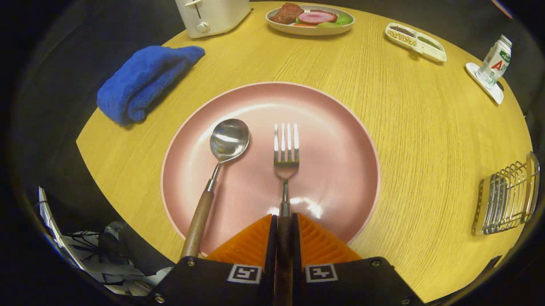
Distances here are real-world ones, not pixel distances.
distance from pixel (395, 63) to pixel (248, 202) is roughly 34.2 cm
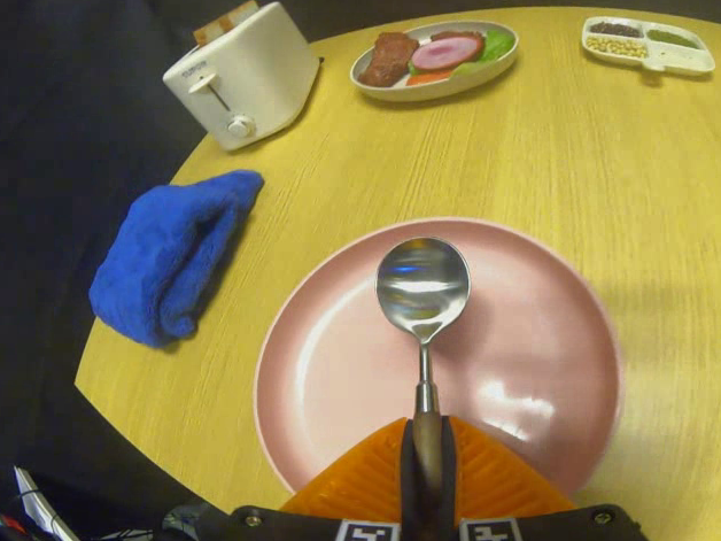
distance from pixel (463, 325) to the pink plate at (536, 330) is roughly 4.2 cm
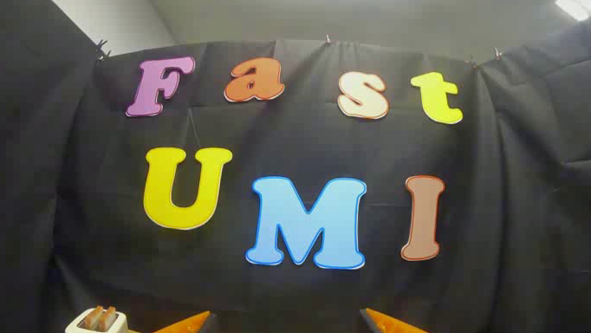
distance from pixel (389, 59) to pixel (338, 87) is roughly 30.6 cm
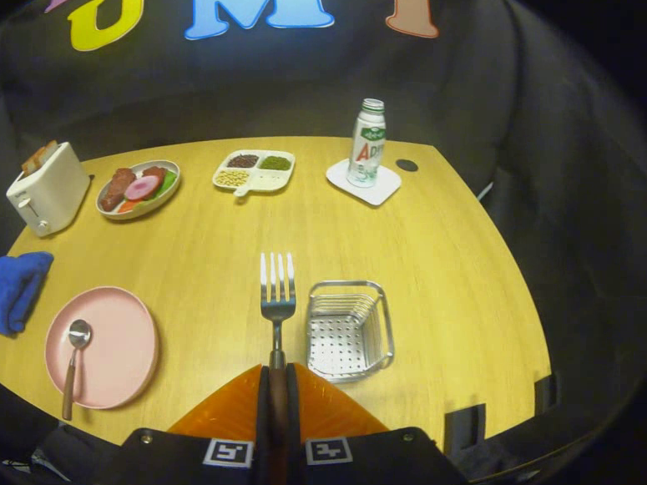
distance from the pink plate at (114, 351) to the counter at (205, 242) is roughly 24.5 cm
